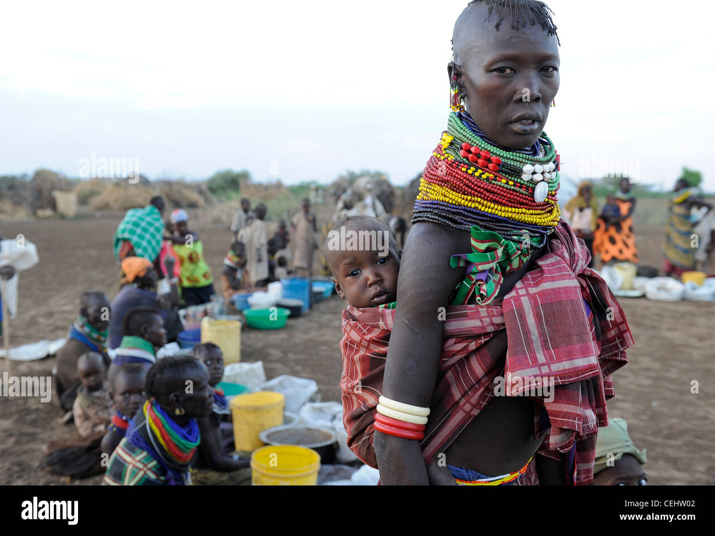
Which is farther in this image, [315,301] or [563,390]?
[315,301]

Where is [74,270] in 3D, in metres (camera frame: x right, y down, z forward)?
(-6.39, 0.06, 12.56)

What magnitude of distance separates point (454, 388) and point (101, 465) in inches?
134

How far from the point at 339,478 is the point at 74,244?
16.0 meters

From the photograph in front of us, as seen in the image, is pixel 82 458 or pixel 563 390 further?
pixel 82 458

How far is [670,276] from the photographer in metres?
11.7

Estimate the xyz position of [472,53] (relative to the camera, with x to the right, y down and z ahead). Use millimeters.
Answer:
(243, -455, 1176)

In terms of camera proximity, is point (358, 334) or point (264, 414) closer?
point (358, 334)

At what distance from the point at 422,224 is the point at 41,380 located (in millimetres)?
5668

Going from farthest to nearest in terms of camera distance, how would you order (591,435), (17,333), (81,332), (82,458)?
1. (17,333)
2. (81,332)
3. (82,458)
4. (591,435)

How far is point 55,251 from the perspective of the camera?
15380mm

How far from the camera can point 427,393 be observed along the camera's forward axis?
1.17 m

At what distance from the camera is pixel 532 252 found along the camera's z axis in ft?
4.18

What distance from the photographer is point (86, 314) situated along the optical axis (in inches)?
192

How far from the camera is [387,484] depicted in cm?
119

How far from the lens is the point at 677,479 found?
3.92m

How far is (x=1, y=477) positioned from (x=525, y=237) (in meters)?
4.16

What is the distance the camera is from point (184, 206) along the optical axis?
91.9ft

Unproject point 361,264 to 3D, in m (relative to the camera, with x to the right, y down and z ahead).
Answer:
(0.01, -0.01, 1.35)

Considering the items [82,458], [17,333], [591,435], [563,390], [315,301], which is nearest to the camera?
[563,390]

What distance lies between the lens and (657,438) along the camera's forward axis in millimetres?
4621

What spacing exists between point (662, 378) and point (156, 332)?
5.28m

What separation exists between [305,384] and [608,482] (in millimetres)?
3160
